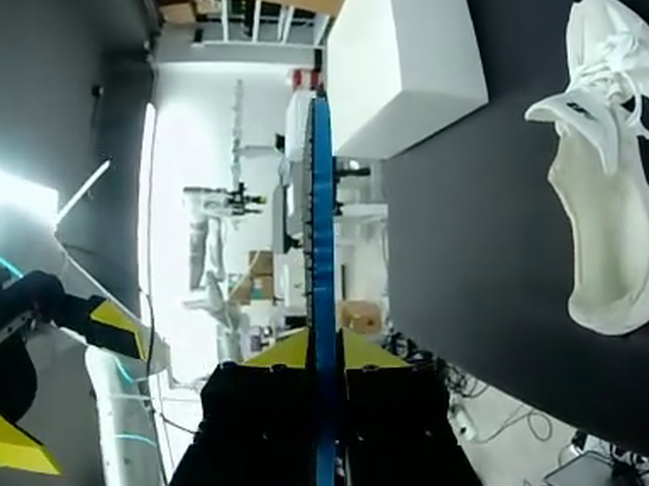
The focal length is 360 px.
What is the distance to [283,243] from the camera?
2.986m

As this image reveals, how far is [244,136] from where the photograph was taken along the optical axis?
456.5 cm

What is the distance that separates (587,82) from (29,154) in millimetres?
3925

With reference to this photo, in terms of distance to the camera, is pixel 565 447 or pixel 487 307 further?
pixel 565 447

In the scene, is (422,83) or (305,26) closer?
(422,83)

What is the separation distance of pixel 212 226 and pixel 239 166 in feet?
5.860

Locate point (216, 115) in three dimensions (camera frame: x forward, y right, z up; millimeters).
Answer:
(4519, -1492, 1707)

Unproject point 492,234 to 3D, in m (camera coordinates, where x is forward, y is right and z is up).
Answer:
(0.458, 0.231, 0.008)

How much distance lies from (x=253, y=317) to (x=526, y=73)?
4.448 metres

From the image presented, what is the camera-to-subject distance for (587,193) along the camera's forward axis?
204mm

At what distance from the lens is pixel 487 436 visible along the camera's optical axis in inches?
58.24

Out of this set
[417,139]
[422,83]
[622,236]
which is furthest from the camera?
[417,139]

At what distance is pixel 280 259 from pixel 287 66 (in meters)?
2.730

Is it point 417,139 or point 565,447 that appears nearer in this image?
point 417,139

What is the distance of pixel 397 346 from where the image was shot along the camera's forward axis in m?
2.148

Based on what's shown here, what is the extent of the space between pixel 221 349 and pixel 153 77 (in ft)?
13.987

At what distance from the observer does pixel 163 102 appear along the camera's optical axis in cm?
439.3

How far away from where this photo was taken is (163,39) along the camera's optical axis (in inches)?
168.45

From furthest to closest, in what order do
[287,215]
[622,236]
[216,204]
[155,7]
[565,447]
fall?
[155,7] → [287,215] → [216,204] → [565,447] → [622,236]

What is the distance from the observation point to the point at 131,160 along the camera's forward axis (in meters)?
4.231

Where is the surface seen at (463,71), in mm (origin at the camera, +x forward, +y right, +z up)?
(425, 192, 230)

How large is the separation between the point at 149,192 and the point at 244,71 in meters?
2.134

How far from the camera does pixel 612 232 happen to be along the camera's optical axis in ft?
0.634
